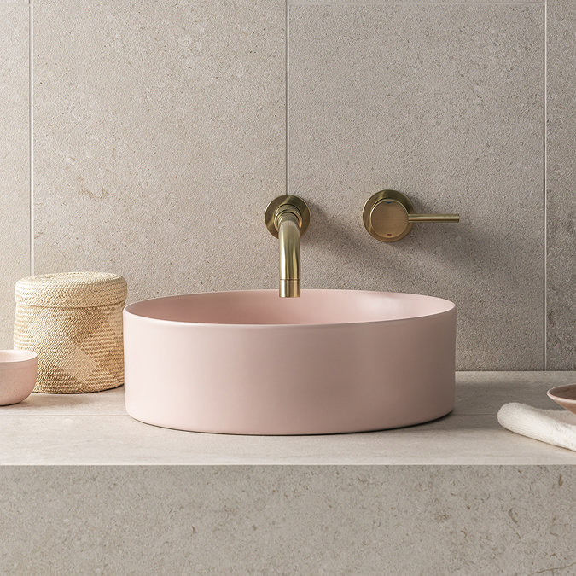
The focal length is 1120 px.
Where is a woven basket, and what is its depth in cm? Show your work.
Location: (72, 329)
Endpoints: (55, 274), (90, 391)
Apparent size = sqrt((90 - 55)^2 + (391 - 274)^2) = 122 px
True size ≈ 15.4 cm
Depth = focal length * true size / apparent size = 1120 * 15.4 / 122 = 141.4 cm
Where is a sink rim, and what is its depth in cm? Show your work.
Location: (275, 324)
Endpoints: (124, 311), (454, 306)
Apparent size = sqrt((454 - 124)^2 + (311 - 306)^2) = 330 px
True size ≈ 40.4 cm
Depth = focal length * true size / apparent size = 1120 * 40.4 / 330 = 137.1 cm
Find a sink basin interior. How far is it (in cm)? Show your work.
Location: (291, 308)
Endpoints: (127, 308), (452, 305)
Apparent size = sqrt((452 - 127)^2 + (308 - 305)^2) = 325 px
True size ≈ 43.5 cm
Depth = focal length * true size / apparent size = 1120 * 43.5 / 325 = 149.9 cm
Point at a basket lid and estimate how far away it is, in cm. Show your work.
Location: (72, 290)
Endpoints: (14, 291), (127, 288)
Apparent size = sqrt((127 - 14)^2 + (291 - 288)^2) = 113 px
True size ≈ 14.2 cm
Depth = focal length * true size / apparent size = 1120 * 14.2 / 113 = 140.7 cm
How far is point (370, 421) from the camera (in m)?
1.236
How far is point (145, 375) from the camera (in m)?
1.269
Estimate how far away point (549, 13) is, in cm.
152.0
